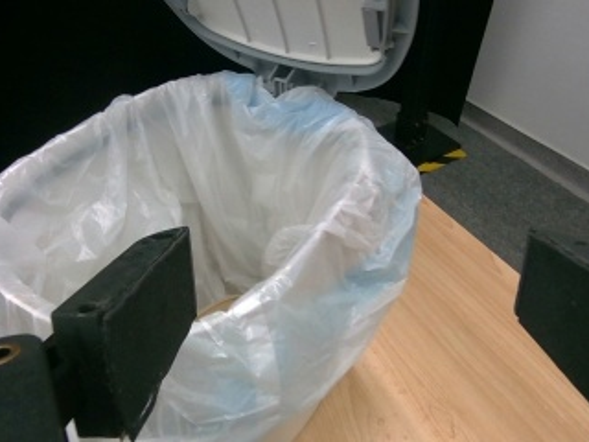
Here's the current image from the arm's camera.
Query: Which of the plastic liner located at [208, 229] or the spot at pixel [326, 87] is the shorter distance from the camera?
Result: spot at pixel [326, 87]
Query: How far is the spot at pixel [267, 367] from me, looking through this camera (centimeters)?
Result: 16.6
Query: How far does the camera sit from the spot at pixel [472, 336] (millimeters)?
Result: 400
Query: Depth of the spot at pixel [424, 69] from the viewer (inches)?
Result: 56.1
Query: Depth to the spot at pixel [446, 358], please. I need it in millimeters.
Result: 386
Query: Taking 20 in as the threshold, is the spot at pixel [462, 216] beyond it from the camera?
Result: Yes.
